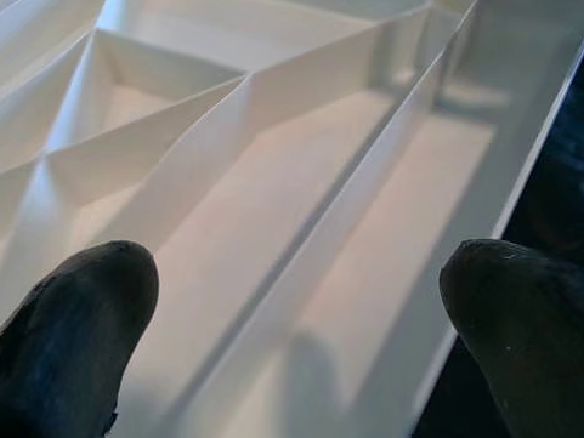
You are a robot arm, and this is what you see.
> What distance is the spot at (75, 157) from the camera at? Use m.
approximately 0.193 metres
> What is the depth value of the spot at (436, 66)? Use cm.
approximately 21.8 centimetres
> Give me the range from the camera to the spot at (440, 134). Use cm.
approximately 21.7 centimetres
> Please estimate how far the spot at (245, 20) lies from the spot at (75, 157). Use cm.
approximately 12.6 centimetres
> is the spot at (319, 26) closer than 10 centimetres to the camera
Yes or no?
no
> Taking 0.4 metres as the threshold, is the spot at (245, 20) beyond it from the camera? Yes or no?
no
